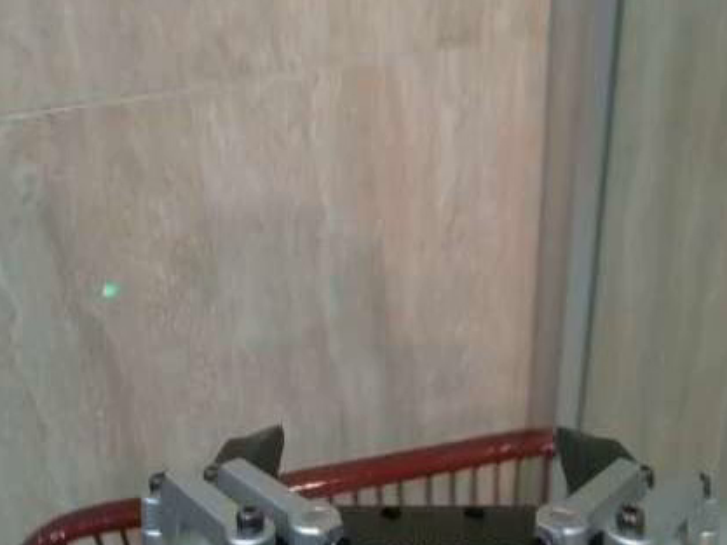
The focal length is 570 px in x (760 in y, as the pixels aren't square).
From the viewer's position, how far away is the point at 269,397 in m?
0.46

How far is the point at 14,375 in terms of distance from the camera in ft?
1.36

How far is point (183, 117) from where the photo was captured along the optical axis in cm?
37.6

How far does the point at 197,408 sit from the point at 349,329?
0.414 feet

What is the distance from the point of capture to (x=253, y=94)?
0.38 m

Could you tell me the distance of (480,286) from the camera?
0.47 metres

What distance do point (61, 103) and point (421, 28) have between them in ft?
0.76

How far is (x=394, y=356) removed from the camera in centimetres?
47.4

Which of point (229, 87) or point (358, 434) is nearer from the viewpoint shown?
point (229, 87)

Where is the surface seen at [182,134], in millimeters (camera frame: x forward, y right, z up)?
(380, -118, 68)

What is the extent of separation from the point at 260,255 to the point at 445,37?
0.17m

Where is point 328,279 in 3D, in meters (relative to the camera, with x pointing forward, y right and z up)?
(0.438, -0.026, -0.004)

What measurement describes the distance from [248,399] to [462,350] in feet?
0.59

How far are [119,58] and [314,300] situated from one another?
18.2 centimetres

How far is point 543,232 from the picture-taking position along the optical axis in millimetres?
454

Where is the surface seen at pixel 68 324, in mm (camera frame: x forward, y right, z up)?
(410, -205, -27)

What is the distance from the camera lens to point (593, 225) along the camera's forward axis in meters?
0.43

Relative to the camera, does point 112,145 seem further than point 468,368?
No

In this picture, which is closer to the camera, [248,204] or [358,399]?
[248,204]

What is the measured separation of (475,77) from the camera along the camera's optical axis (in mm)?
406

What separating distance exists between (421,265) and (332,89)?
12.7cm
